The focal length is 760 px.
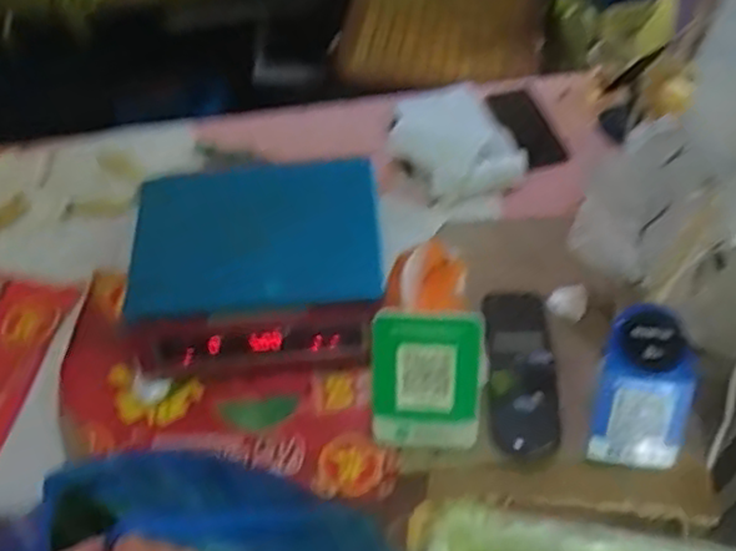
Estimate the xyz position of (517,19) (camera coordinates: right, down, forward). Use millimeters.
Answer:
(309, -531, 1583)

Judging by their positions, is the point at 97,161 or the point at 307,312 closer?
the point at 307,312

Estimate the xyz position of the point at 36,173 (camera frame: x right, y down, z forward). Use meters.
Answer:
(-0.482, -0.148, 1.113)

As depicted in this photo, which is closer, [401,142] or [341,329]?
[341,329]

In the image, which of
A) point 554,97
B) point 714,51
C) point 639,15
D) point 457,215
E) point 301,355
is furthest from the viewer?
point 639,15

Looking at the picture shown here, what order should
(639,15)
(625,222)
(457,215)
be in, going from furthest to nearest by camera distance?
(639,15), (457,215), (625,222)

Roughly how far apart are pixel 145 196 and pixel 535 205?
54.1 cm

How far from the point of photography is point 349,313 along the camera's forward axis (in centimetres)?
86.7

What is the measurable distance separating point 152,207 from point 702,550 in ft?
2.479

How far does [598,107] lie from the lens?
115.4cm

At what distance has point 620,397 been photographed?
792 millimetres

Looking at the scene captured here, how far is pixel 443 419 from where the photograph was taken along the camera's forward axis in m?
0.827

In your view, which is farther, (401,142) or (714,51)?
(401,142)

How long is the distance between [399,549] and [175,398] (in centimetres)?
31.5

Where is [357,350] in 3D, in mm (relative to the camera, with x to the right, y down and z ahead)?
(-12, 88, 894)

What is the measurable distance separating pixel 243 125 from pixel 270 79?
103.1cm

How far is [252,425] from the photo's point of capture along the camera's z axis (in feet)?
2.852

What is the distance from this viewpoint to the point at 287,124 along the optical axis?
116.2cm

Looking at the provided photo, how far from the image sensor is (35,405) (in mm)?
890

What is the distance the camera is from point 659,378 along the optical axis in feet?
2.578

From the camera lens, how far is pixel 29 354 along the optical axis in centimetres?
94.0

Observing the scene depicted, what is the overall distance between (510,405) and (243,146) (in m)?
0.570

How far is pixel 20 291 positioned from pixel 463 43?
41.88 inches
